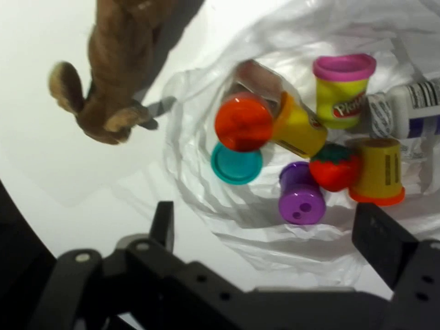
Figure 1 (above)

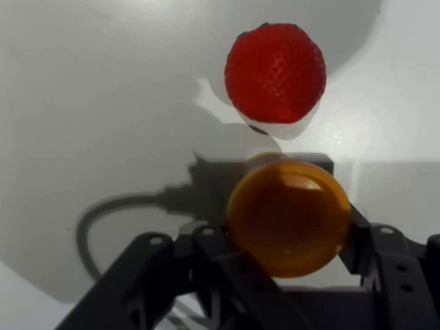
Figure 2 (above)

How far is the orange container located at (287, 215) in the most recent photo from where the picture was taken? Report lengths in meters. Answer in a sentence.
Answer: The z-distance from the camera to the orange container located at (287, 215) in the most recent photo is 0.145 metres.
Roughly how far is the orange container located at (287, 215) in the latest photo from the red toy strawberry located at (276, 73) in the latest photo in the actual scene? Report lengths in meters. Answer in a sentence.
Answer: The real-world distance between the orange container located at (287, 215) in the latest photo and the red toy strawberry located at (276, 73) in the latest photo is approximately 0.059 metres.
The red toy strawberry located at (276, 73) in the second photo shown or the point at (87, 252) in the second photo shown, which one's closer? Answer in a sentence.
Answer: Out of the point at (87, 252) in the second photo shown and the red toy strawberry located at (276, 73) in the second photo shown, closest to the camera is the red toy strawberry located at (276, 73) in the second photo shown.
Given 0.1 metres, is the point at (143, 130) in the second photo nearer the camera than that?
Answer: no
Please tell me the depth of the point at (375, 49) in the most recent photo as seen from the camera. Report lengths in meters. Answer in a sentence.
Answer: The picture puts the point at (375, 49) in the most recent photo at a depth of 0.173 metres.
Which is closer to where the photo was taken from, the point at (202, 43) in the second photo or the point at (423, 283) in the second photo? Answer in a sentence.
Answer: Checking the point at (202, 43) in the second photo against the point at (423, 283) in the second photo, the one with less depth is the point at (423, 283) in the second photo.
